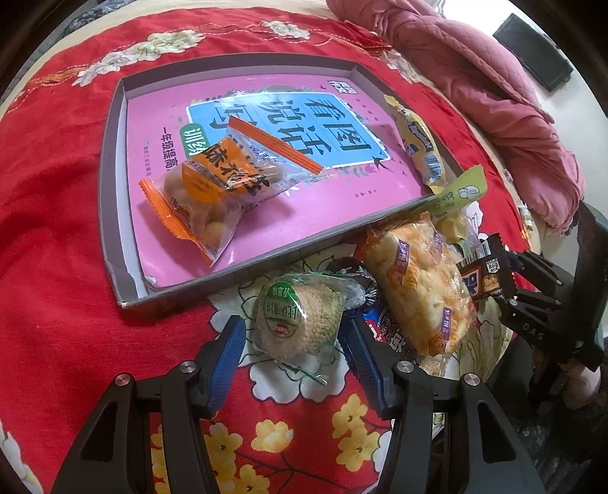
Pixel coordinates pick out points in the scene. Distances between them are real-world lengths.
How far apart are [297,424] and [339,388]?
3.3cm

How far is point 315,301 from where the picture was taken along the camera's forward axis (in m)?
0.104

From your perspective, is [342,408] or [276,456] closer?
[276,456]

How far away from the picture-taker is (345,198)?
167 millimetres

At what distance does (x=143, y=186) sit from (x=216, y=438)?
0.143 meters

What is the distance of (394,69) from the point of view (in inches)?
13.21

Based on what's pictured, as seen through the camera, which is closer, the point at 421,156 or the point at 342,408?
the point at 342,408

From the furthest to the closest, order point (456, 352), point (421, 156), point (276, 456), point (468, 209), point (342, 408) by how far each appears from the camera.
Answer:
point (468, 209), point (421, 156), point (456, 352), point (342, 408), point (276, 456)

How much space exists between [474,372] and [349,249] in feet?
0.537

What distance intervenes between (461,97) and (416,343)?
26.66 inches

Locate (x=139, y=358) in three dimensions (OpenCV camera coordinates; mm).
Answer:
(-78, 48, 88)

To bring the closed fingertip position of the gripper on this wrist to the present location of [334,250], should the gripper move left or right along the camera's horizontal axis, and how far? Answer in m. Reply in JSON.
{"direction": "right", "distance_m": 0.023}

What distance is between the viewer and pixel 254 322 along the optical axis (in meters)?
0.119

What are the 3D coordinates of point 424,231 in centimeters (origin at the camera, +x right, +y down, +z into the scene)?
(7.7, -1.8, 12.8)

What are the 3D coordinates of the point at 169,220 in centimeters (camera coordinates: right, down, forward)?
(-6.8, -2.1, 10.8)

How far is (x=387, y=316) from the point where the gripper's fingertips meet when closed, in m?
0.054

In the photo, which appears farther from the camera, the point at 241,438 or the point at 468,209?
the point at 468,209

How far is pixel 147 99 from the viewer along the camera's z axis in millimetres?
152

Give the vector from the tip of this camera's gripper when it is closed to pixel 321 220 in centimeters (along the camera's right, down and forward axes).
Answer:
(1.5, -6.1, 2.4)

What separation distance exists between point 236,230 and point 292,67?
0.233 meters

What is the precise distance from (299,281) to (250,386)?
0.063 meters

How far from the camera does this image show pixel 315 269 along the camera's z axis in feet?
0.471

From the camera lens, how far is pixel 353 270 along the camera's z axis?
5.11 inches

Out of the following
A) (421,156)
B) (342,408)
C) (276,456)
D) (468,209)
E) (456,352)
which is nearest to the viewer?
(276,456)

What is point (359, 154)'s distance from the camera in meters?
0.193

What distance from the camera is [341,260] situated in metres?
0.146

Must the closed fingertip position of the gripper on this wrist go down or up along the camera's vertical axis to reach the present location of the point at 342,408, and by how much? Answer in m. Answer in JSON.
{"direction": "down", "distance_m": 0.052}
